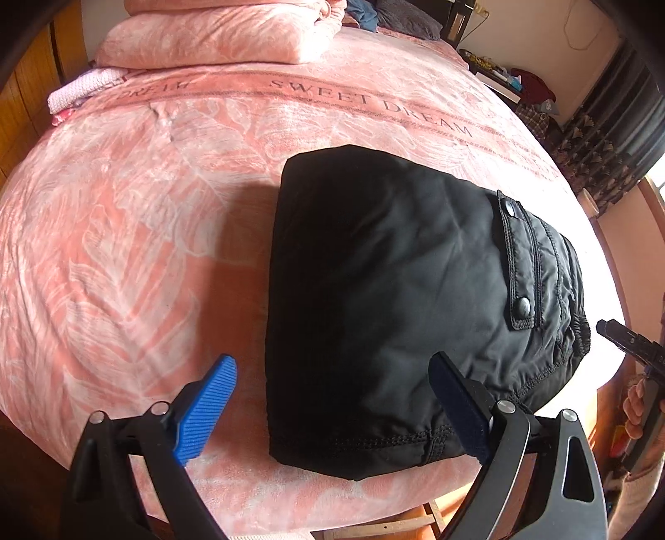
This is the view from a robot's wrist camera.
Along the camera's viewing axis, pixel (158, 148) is 24.7 centimetres out.
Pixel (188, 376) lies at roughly 16.5 centimetres from the camera.
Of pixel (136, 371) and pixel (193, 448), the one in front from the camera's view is pixel (193, 448).
